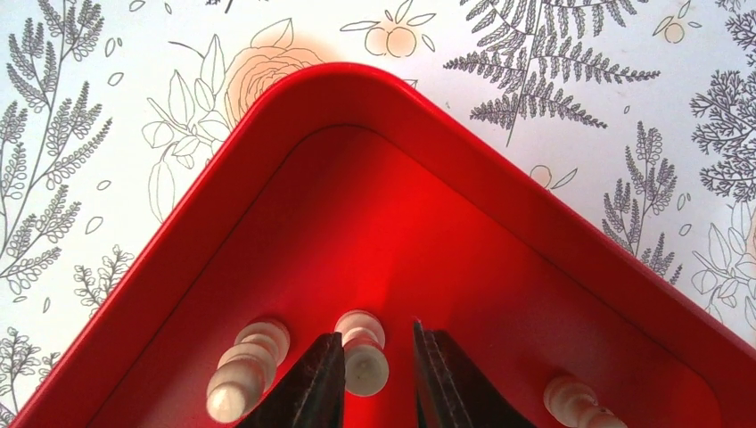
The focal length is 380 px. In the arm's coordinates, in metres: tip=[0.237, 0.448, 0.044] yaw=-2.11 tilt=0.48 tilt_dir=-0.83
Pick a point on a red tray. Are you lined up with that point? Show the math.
Red tray: pixel (353, 209)
Spot straight below the gripper: (384, 346)
Offset right in the picture ≈ -0.007 m
Offset up in the picture ≈ 0.037 m
Picture right, in the arm's axes = (cos(yaw), sin(yaw)) = (cos(-2.11), sin(-2.11)) = (-0.513, -0.858)
Picture up, in the arm's axes = (-sin(yaw), cos(yaw)) = (0.858, -0.513)
Move = offset right × picture right + offset up × picture up = -0.007 × (-0.513, -0.858) + 0.037 × (0.858, -0.513) = (0.035, -0.013) m
New position = tip + move = (0.237, 0.448) + (0.035, -0.013) = (0.272, 0.435) m
Length of the move = √(0.035² + (-0.013)²) = 0.037 m
Lined up (within 0.02 m)? 0.037 ≥ 0.02, so no
